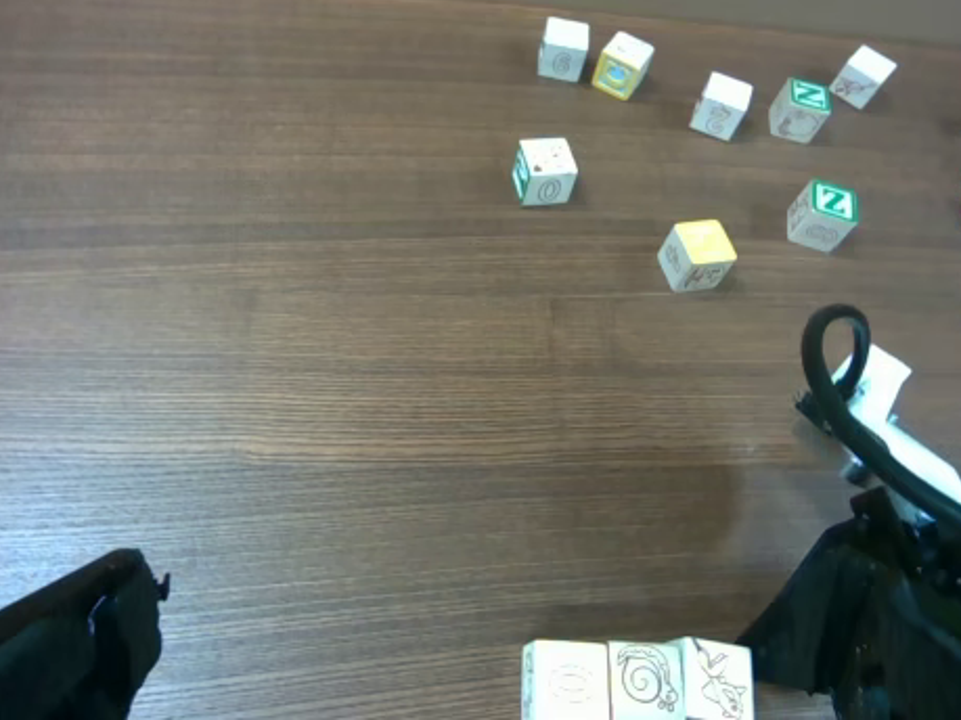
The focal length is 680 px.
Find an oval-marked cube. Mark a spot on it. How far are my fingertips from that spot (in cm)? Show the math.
Where the fingertips would meet: pixel (481, 586), depth: about 9.5 cm
Oval-marked cube: pixel (823, 210), depth: about 42.4 cm
Ahead = object depth - fingertip depth = 42.4 - 9.5 = 32.9 cm
Right of the fingertips: about 21.1 cm
Down from the fingertips: about -11.9 cm
Distance = sqrt(ahead^2 + right^2 + down^2) = sqrt(32.9^2 + 21.1^2 + (-11.9)^2) = 40.9 cm
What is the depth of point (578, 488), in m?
0.340
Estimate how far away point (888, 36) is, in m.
0.587
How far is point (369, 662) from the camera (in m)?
0.287
